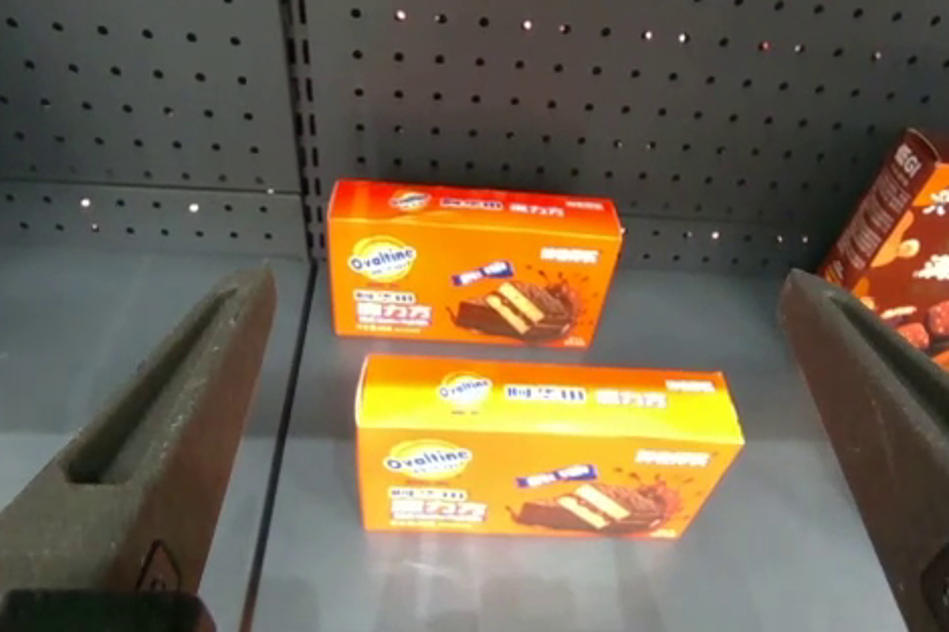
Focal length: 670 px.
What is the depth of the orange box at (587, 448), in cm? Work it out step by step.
Real span ≈ 17.5 cm
Edge pixels: (359, 442), (738, 453)
Apparent span = √((738 − 359)² + (453 − 442)²) = 379 px
Distance = focal length × real span / apparent span = 670 × 17.5 / 379 = 30.9 cm
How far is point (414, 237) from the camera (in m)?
0.400
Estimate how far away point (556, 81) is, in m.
0.421
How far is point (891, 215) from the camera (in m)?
0.389
